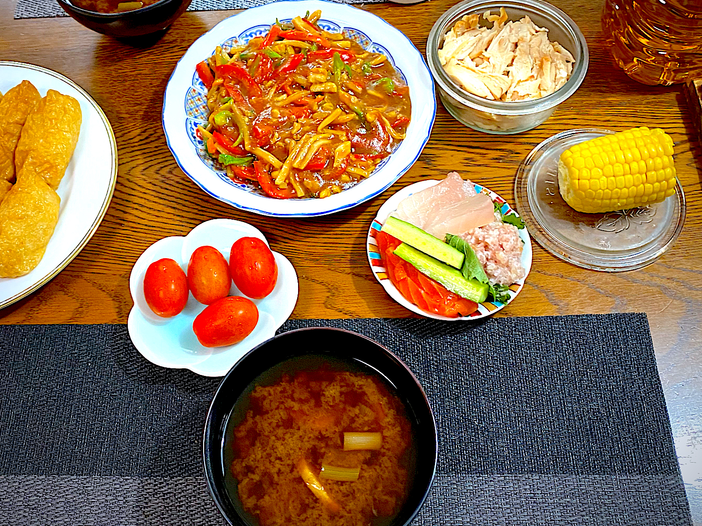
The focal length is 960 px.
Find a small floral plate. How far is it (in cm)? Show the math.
Location: (179, 328)
Opposite edges: (136, 345), (287, 257)
Size in the image = √((287 - 136)² + (345 - 257)²) = 175 px
Physical size ≈ 12.4 cm
Distance from the camera = focal length × physical size / size in the image = 960 × 12.4 / 175 = 68.0 cm
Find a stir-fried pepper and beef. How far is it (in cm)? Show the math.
Location: (302, 110)
Opposite edges: (208, 106), (410, 115)
Size in the image = √((410 - 208)² + (115 - 106)²) = 202 px
Physical size ≈ 15.9 cm
Distance from the camera = focal length × physical size / size in the image = 960 × 15.9 / 202 = 75.6 cm
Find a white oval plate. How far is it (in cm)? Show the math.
Location: (257, 24)
Opposite edges: (164, 126), (431, 84)
Size in the image = √((431 - 164)² + (126 - 84)²) = 270 px
Physical size ≈ 21.1 cm
Distance from the camera = focal length × physical size / size in the image = 960 × 21.1 / 270 = 75.0 cm
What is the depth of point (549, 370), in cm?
67.1
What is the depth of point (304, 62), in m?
0.774
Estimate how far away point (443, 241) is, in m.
0.689
